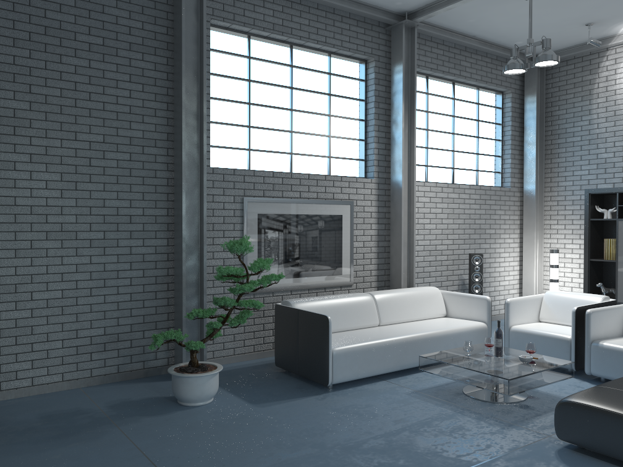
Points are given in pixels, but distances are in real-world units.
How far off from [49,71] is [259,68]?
7.26 ft

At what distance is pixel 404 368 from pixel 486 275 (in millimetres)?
3425

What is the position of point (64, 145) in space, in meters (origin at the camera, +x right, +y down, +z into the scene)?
(-2.12, -0.76, 4.71)

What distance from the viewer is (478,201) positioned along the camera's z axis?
313 inches

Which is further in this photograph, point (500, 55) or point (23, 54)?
point (500, 55)

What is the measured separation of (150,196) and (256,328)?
70.2 inches

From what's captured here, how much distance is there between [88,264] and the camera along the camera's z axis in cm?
484

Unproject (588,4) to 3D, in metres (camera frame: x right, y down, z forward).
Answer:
(3.21, -2.66, 6.36)

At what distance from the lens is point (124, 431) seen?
12.5 feet

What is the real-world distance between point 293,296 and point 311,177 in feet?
4.47

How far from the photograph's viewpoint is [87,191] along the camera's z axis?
15.8ft

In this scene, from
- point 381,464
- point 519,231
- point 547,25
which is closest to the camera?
point 381,464

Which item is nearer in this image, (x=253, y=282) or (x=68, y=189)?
(x=253, y=282)

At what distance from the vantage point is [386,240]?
272 inches

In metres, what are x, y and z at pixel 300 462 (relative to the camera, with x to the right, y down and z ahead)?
(-0.07, 1.39, 3.32)

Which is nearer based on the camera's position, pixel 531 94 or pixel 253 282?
pixel 253 282

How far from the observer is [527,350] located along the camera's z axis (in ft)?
15.4

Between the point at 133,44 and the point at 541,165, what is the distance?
621 centimetres

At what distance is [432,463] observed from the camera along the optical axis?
130 inches

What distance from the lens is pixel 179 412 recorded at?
4188mm

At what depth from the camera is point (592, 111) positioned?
310 inches

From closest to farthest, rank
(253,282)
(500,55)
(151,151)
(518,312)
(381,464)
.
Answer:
(381,464) → (253,282) → (151,151) → (518,312) → (500,55)

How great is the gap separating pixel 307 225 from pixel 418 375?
2.03 metres
